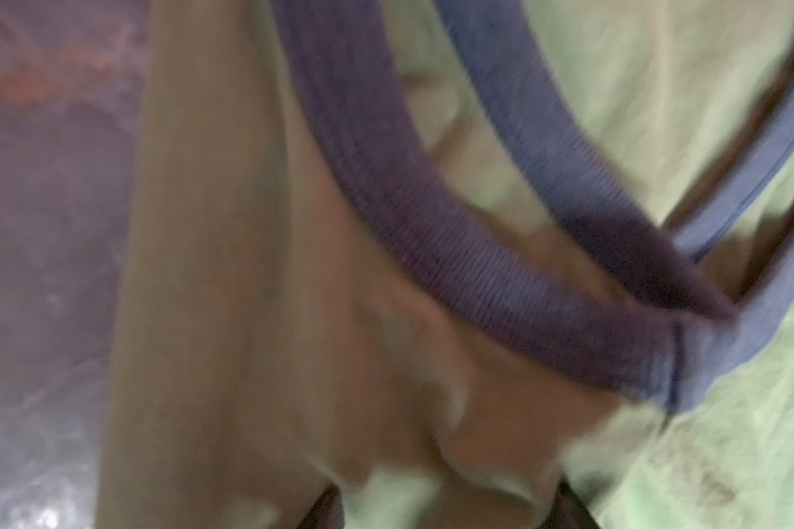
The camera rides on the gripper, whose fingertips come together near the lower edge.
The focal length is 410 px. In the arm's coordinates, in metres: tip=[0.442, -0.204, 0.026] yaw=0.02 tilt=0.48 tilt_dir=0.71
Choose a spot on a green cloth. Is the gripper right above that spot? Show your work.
Green cloth: pixel (246, 230)
Where the gripper would land: (442, 512)
Offset right in the image ≈ -0.037 m
Offset up in the image ≈ 0.061 m
Image right, in the arm's axes = (cos(yaw), sin(yaw)) = (cos(0.02), sin(0.02)) = (1.000, 0.020)
Image up, in the arm's axes = (-sin(yaw), cos(yaw)) = (-0.020, 1.000)
Move = offset right × image right + offset up × image up = -0.037 × (1.000, 0.020) + 0.061 × (-0.020, 1.000) = (-0.038, 0.060) m
Target = tip + move = (0.442, -0.204) + (-0.038, 0.060) = (0.404, -0.144) m
Distance to move = √((-0.038)² + 0.060²) = 0.071 m
Lined up (within 0.02 m)? 0.071 ≥ 0.02, so no
